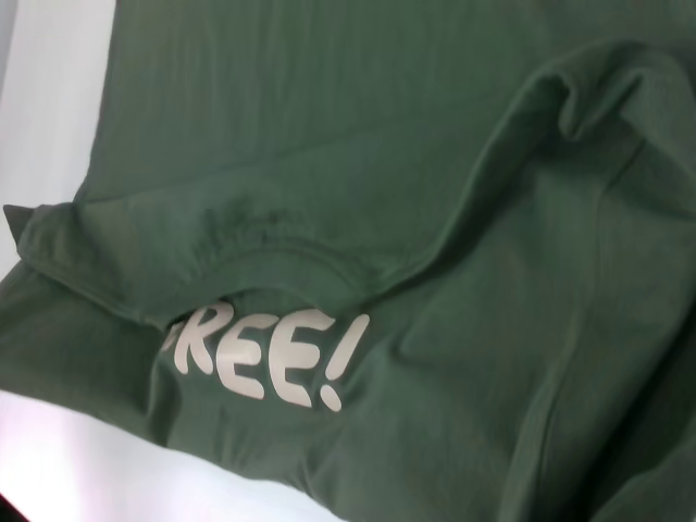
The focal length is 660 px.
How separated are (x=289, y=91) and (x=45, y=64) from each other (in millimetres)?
422

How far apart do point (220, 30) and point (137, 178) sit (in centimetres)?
12.9

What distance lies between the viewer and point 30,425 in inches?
22.57

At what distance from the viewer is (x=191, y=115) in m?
0.46

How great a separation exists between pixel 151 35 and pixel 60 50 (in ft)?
0.64

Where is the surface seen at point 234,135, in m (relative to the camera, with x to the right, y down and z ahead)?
(-0.077, -0.081, 0.421)

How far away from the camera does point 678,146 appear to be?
22.7cm

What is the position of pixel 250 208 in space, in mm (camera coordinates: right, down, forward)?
(-62, -33, 394)

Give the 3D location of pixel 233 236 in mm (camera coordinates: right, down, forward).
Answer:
(-74, -16, 404)

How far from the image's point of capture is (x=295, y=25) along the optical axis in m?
0.39

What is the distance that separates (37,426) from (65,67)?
33.6cm

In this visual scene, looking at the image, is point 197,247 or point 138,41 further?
point 138,41

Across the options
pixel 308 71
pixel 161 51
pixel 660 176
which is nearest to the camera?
pixel 660 176

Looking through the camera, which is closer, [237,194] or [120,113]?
[237,194]

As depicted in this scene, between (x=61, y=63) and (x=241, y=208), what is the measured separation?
0.38m

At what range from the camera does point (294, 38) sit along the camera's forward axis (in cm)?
39.0

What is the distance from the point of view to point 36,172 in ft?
2.15

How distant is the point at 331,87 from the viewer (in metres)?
0.36

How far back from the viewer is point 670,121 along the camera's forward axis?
23.0 cm

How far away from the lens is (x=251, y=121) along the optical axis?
40.9cm

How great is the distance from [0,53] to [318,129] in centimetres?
63.2

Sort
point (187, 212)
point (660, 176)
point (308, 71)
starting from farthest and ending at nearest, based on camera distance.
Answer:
point (187, 212), point (308, 71), point (660, 176)

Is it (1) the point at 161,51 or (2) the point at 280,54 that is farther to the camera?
(1) the point at 161,51
